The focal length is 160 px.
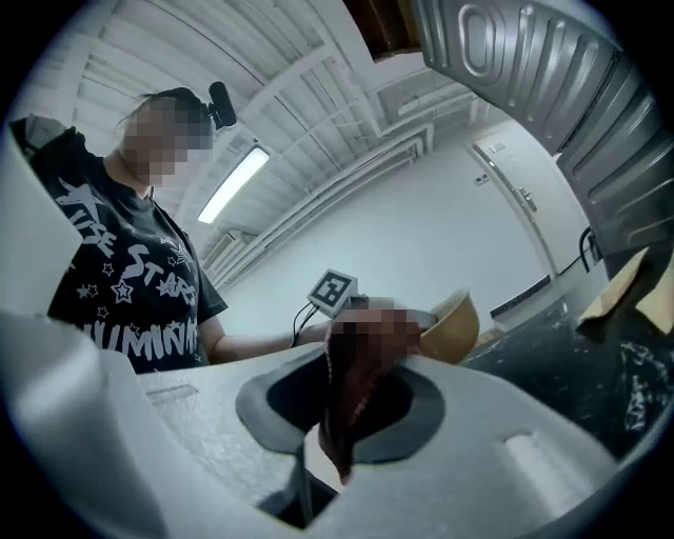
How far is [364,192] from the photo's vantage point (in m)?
2.222

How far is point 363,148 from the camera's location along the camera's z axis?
6.431 feet

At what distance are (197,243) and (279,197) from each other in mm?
1752

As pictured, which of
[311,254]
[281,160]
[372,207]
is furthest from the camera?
[311,254]

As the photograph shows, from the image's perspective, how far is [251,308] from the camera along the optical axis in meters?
3.022

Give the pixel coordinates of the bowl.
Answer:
[456,330]

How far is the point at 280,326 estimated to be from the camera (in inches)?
101.69

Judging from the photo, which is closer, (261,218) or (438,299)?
(438,299)

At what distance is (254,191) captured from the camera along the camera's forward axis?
1963 mm

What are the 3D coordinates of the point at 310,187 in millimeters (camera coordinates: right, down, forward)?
(-476, -1196, 2312)

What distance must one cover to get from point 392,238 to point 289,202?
5.629ft

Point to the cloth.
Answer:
[349, 396]

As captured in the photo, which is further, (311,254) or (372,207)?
(311,254)

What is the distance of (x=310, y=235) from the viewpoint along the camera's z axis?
8.373ft

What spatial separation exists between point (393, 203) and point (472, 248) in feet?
3.752

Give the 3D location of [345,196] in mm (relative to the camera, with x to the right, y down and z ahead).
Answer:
(79, -1057, 2341)

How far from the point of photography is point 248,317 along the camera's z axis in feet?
10.003

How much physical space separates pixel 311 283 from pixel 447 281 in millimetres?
1849

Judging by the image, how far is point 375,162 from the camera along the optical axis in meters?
1.857
